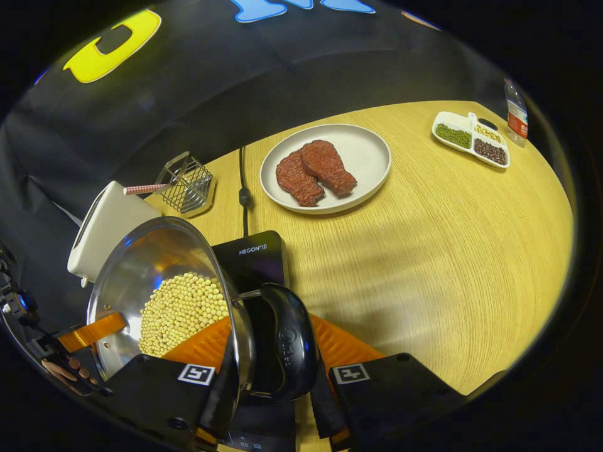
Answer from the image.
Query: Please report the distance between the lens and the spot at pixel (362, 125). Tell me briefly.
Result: Roughly 349 millimeters.
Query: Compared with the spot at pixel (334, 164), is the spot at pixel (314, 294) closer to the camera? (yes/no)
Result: Yes
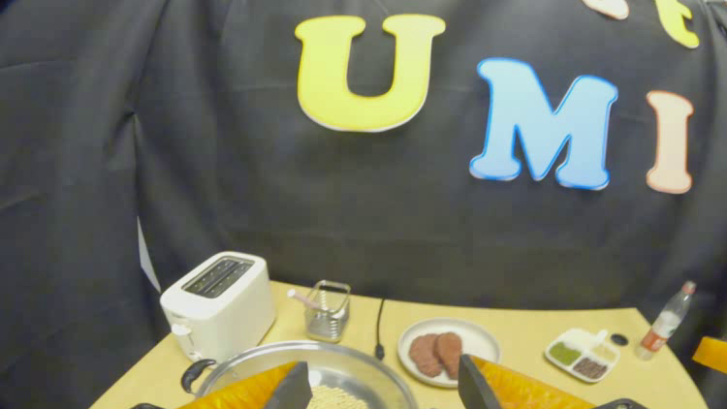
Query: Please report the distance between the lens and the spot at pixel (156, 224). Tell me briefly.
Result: Roughly 849 millimeters.
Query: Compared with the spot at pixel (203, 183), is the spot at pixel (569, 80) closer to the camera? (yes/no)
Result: Yes
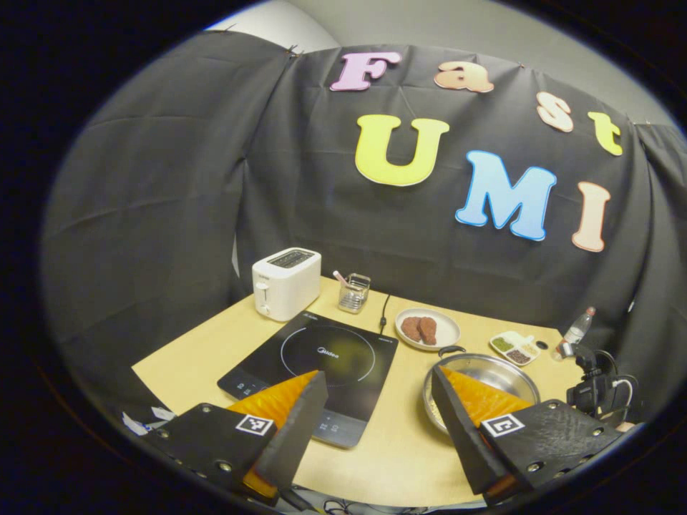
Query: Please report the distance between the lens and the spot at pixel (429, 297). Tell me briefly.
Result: Roughly 830 millimeters.
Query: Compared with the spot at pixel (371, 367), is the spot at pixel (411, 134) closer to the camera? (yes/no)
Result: No
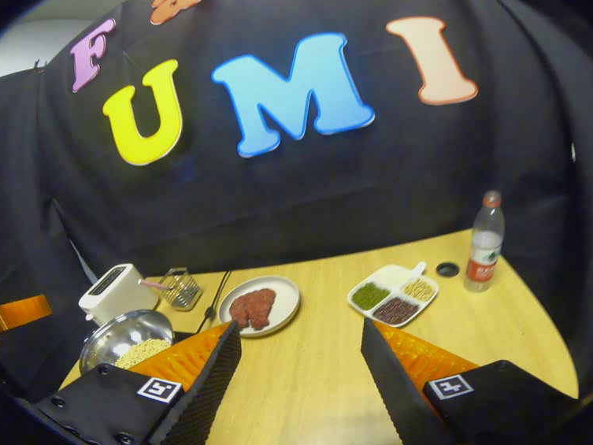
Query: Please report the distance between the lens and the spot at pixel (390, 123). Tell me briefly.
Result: Roughly 545 millimeters.
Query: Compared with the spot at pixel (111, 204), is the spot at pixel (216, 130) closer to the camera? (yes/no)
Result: Yes
